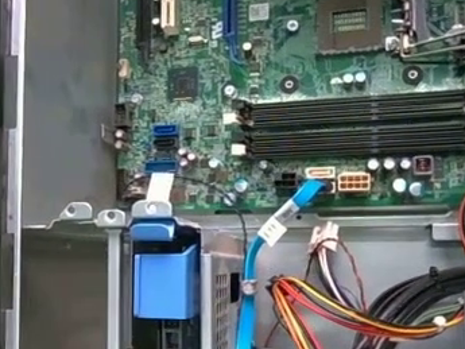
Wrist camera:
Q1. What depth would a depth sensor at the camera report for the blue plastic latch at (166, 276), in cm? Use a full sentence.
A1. Seen from the camera, the blue plastic latch at (166, 276) lies at a depth of 21.6 centimeters.

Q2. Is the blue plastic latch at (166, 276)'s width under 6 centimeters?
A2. Yes.

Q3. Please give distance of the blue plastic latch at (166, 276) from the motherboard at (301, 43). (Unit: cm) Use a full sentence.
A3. The distance of the blue plastic latch at (166, 276) from the motherboard at (301, 43) is about 21.0 centimeters.

